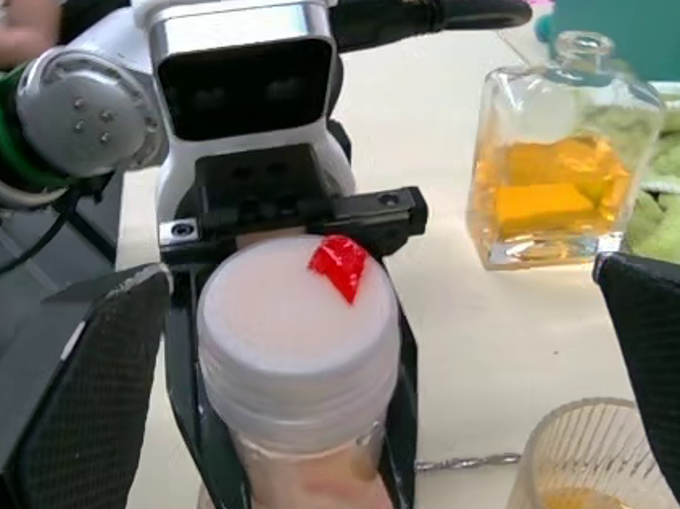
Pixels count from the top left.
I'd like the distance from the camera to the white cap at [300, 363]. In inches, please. The camera is 4.2 in from the white cap at [300, 363].
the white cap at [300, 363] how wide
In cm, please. 3.6 cm or so.
